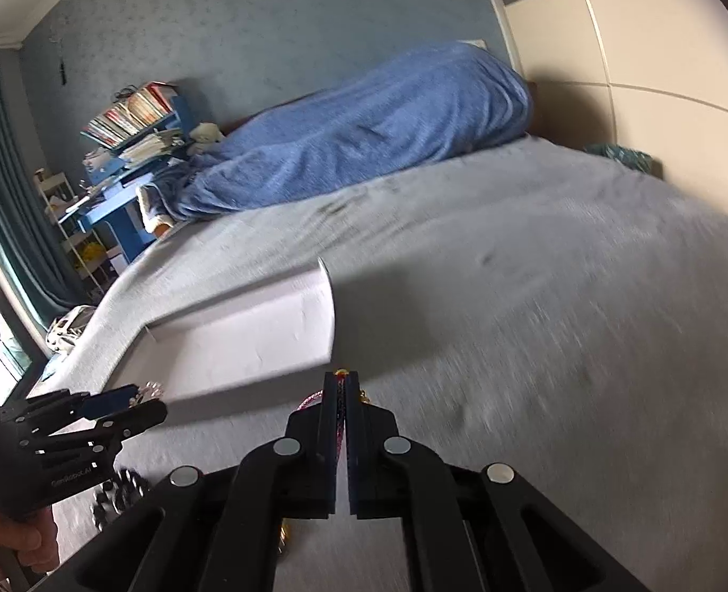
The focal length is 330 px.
Input: Estimate the distance from the camera to the blue blanket @ 368,125. (Unit: centimetres)
Output: 94.7
Input: what depth is the blue shelf @ 130,162 at
(Unit: centimetres)
Output: 107.4
Input: does the surface at 68,379 sit closer to the lens than the surface at 117,259 does
Yes or no?
Output: yes
Input: Please report the distance between the lens and the surface at 128,241. (Unit: centimetres)
Output: 164.8
Input: camera to the surface at 97,179 distance pls
(Unit: centimetres)
Output: 140.1
